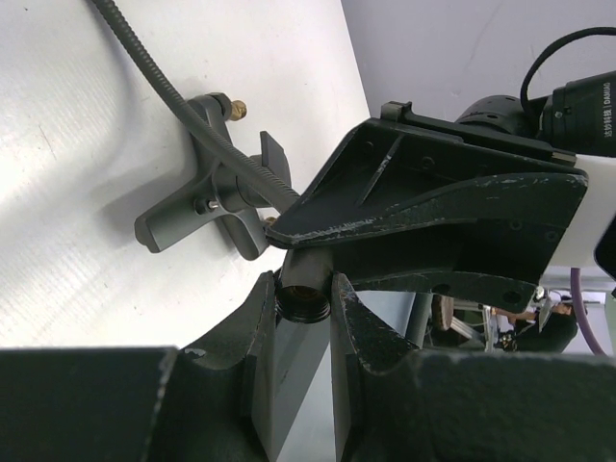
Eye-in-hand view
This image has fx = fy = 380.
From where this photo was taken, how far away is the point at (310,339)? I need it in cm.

I'd estimate 55.6 centimetres.

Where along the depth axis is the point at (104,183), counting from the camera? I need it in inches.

Looks like 11.6 inches.

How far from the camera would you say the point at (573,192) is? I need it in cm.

14.8 centimetres.

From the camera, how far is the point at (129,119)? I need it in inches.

I'd say 12.4 inches.

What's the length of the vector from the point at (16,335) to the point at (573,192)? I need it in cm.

Looks like 32.1 centimetres.

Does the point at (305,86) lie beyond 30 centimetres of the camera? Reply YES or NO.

YES.

